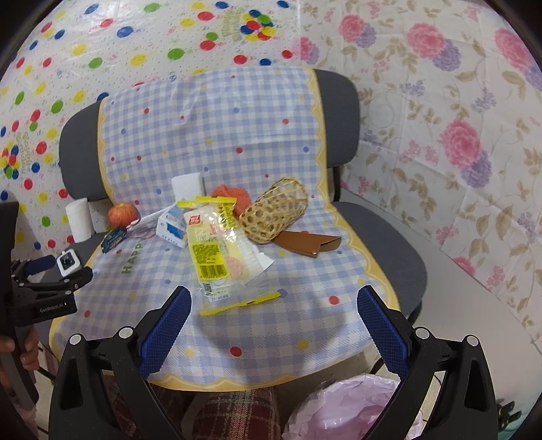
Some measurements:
Which sits further from the lens, the surface at (x=303, y=53) or the surface at (x=295, y=363)?
Options: the surface at (x=303, y=53) | the surface at (x=295, y=363)
Answer: the surface at (x=303, y=53)
is the surface at (x=338, y=79) closer than 90 centimeters to the camera
Options: No | Yes
Answer: Yes
Can you tell me which is farther away, the surface at (x=282, y=301) or the surface at (x=232, y=231)?
Options: the surface at (x=232, y=231) | the surface at (x=282, y=301)
Answer: the surface at (x=232, y=231)
So how far is the surface at (x=303, y=53) from the surface at (x=338, y=79)?
Options: 19.2 centimeters | 34.4 centimeters
Answer: 34.4 centimeters
Range to the surface at (x=151, y=188)?
Options: 44.2 centimeters | 26.7 centimeters | 73.1 centimeters | 121.0 centimeters
Answer: 44.2 centimeters
What distance is the surface at (x=313, y=108) from the camera at?
Options: 43.5 centimeters | 10.4 centimeters | 21.3 centimeters | 5.1 centimeters
Answer: 43.5 centimeters
In the actual world, the surface at (x=151, y=188) is how far from the surface at (x=295, y=363)?
Options: 21.8 centimeters | 47.8 centimeters
Answer: 47.8 centimeters
